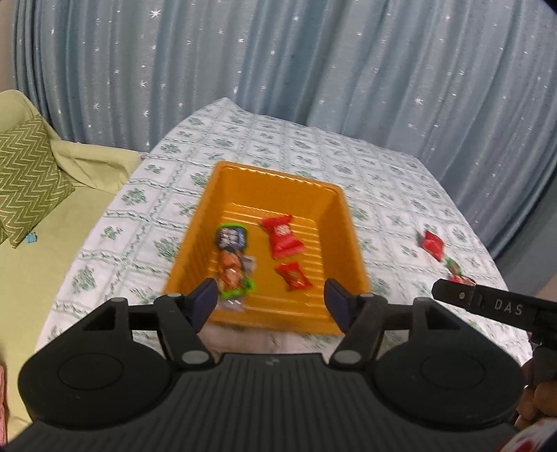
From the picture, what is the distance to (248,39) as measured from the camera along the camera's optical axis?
0.69 meters

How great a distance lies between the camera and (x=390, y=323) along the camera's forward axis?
0.09 meters

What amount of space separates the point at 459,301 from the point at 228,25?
904mm

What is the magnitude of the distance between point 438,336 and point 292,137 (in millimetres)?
719

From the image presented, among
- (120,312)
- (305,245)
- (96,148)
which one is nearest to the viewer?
(120,312)

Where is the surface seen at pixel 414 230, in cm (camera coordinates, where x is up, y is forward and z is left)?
(-2.3, 50.3, -30.9)

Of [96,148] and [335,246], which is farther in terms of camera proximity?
[96,148]

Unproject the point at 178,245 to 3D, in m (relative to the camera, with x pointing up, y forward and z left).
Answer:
(-0.036, 0.348, 0.130)

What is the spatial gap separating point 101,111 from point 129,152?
0.27 meters

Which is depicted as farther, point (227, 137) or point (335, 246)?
point (227, 137)

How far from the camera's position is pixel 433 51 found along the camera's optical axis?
639mm

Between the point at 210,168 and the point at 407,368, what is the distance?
50.1cm

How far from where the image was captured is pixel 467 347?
0.05 meters

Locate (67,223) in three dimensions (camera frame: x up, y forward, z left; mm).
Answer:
(-12, 711, 723)

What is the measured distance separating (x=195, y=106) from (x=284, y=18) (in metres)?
0.45

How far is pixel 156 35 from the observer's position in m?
0.65

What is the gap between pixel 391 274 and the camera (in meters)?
0.39

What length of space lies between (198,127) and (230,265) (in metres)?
0.48

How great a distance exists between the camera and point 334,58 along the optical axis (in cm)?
70.0

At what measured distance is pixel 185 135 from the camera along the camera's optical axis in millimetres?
593

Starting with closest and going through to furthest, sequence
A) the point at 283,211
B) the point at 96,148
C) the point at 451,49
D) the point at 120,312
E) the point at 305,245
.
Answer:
1. the point at 120,312
2. the point at 305,245
3. the point at 283,211
4. the point at 451,49
5. the point at 96,148

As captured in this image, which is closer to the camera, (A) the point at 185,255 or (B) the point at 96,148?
(A) the point at 185,255

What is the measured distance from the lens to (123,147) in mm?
968
